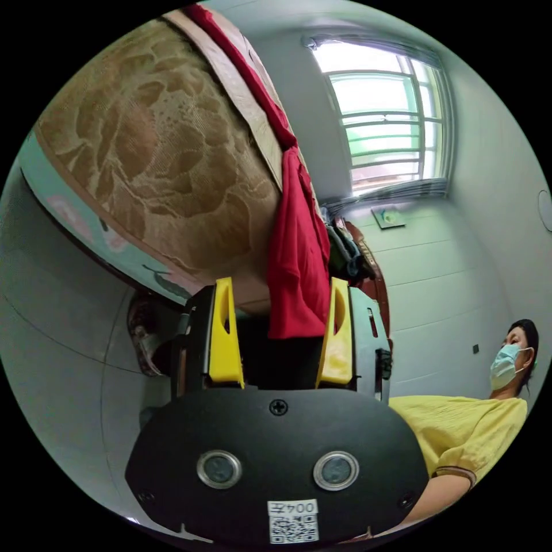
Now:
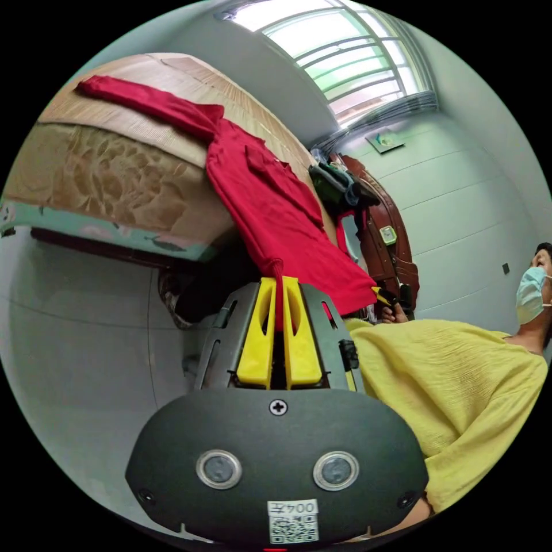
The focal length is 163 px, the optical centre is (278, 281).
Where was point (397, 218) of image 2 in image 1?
[383, 294]
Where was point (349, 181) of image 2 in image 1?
[356, 252]
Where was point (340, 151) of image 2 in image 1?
[345, 216]
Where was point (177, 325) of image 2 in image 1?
[143, 371]
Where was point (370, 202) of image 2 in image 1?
[366, 275]
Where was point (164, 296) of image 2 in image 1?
[133, 330]
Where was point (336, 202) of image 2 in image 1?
[338, 268]
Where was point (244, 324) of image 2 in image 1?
moved
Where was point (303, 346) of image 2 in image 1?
moved
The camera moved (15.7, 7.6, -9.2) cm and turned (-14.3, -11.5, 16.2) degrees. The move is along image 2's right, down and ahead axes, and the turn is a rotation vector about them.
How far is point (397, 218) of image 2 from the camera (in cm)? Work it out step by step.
Same point in image 1: (383, 294)
Lens distortion: too large to triangulate
Depth ≈ 145.9 cm
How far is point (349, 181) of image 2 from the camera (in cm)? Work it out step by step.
Same point in image 1: (356, 252)
Lens distortion: too large to triangulate
Depth ≈ 104.3 cm
